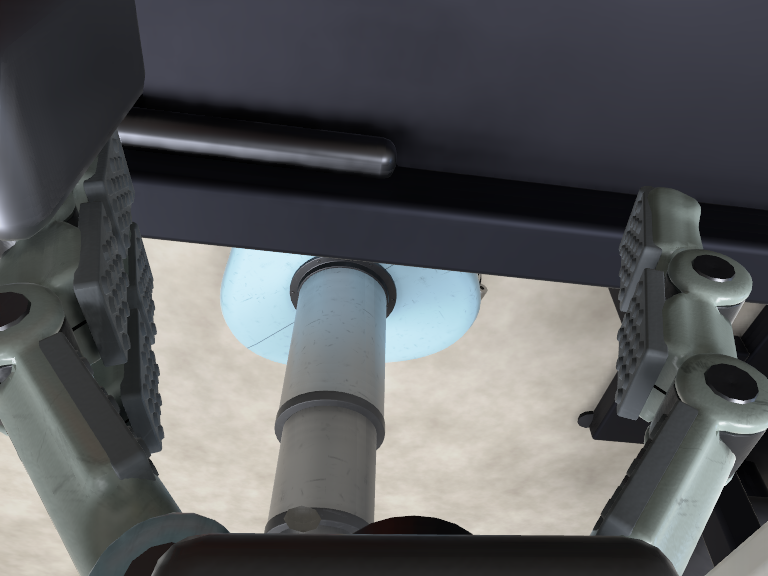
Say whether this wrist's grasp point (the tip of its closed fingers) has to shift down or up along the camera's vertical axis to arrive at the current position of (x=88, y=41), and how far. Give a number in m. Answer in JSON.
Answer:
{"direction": "up", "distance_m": 0.024}

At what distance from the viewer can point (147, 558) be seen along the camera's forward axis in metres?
0.058

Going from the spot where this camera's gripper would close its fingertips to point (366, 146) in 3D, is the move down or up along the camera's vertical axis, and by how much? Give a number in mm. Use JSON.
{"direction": "up", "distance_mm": 34}

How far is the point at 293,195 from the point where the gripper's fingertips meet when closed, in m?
0.081

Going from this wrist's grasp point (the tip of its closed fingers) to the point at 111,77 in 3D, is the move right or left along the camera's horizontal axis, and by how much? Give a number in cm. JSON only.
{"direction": "left", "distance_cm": 5.1}

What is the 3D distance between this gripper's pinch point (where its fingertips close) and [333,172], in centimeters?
8.9

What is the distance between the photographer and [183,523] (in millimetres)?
61

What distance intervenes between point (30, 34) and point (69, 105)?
0.014 meters

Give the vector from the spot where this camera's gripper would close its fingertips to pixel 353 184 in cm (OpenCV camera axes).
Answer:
(-1.1, -2.1, 8.0)

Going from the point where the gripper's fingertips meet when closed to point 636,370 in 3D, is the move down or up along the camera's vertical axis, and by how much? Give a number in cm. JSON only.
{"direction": "down", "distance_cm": 3.2}

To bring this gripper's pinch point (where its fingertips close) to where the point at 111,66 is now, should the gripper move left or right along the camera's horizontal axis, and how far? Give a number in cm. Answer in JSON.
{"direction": "left", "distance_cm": 5.0}

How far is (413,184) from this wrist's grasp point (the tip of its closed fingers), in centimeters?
8.9

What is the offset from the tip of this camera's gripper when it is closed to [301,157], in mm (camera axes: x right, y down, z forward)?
(-30, -30, 78)

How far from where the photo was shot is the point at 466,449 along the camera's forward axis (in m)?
1.923

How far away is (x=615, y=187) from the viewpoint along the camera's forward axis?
24.7cm

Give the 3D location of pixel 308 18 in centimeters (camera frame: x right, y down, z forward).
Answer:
(-2.5, -9.1, 20.4)

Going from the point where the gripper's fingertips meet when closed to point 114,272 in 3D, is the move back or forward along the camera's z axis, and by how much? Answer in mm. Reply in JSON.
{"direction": "back", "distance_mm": 44}

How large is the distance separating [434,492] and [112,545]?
216.7cm

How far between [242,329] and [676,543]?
3.799 ft

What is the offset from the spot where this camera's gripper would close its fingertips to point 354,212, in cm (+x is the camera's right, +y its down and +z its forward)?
(-1.1, -1.0, 7.6)
